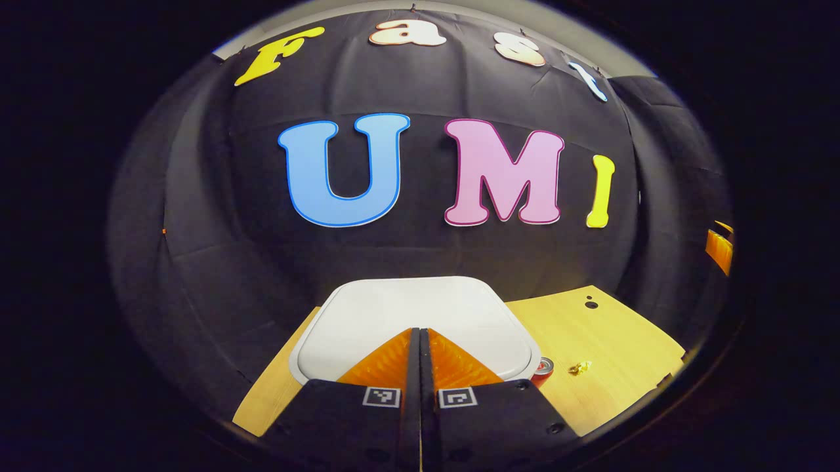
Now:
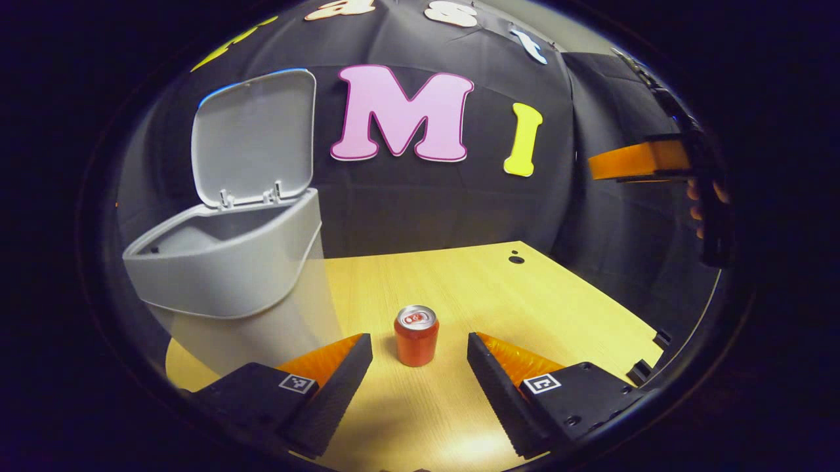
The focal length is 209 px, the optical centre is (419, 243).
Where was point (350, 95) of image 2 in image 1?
[461, 155]
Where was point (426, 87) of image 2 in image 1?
[527, 148]
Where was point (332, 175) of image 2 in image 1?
[443, 238]
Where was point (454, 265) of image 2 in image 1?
[543, 314]
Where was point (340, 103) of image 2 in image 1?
[451, 164]
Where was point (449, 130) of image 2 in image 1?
[547, 193]
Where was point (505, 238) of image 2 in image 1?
[580, 283]
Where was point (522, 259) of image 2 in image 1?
[596, 304]
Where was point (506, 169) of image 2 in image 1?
[588, 224]
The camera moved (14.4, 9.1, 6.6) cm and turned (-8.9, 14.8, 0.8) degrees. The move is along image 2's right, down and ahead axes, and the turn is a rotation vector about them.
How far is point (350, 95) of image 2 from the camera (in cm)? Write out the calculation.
Same point in image 1: (461, 155)
Lens distortion: too large to triangulate
Depth by eye ≈ 36.1 cm
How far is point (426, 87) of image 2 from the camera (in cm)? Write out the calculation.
Same point in image 1: (527, 148)
Lens distortion: too large to triangulate
Depth by eye ≈ 39.4 cm
